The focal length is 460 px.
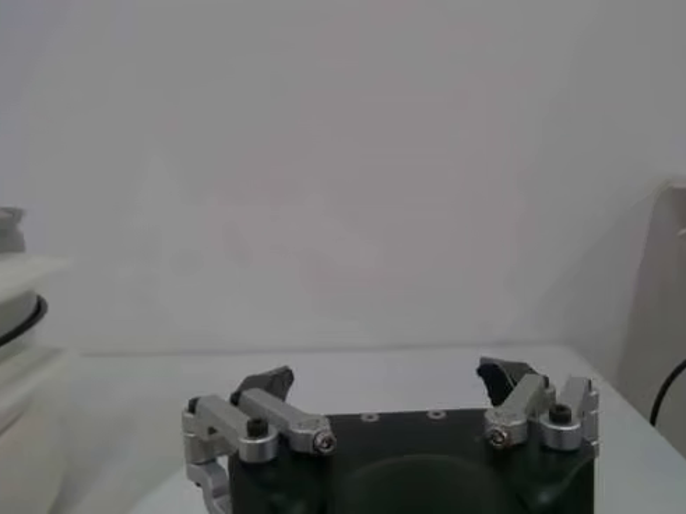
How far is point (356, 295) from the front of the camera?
1.967 feet

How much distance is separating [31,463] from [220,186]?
0.347m

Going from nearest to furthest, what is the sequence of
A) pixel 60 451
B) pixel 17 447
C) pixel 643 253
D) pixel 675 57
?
pixel 17 447, pixel 60 451, pixel 675 57, pixel 643 253

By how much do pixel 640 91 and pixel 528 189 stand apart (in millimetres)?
162

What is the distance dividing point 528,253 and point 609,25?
0.269m

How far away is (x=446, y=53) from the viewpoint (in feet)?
1.693

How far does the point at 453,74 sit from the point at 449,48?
1.13 inches

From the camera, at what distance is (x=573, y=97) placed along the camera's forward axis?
0.519 m

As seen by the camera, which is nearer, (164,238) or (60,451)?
(60,451)

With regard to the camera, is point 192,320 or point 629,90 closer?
point 629,90

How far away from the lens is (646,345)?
0.587 meters

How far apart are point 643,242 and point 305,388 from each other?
1.482 ft

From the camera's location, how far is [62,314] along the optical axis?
2.072 ft

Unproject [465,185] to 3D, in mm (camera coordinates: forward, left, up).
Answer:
(553, -149, 87)

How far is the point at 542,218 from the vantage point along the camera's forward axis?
557 mm

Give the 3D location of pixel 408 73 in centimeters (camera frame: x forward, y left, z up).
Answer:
(52.5, -7.5, 20.9)

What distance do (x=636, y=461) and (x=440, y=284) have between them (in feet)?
0.940

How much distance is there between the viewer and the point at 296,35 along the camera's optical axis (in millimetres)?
521

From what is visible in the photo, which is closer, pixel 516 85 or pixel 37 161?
pixel 516 85

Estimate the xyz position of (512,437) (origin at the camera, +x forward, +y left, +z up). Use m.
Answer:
(0.142, -0.054, -0.057)

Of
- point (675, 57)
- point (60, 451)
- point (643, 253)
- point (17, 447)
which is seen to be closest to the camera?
point (17, 447)

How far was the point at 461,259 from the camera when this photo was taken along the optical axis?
0.578 meters

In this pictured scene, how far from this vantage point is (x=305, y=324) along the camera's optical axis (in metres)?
0.615
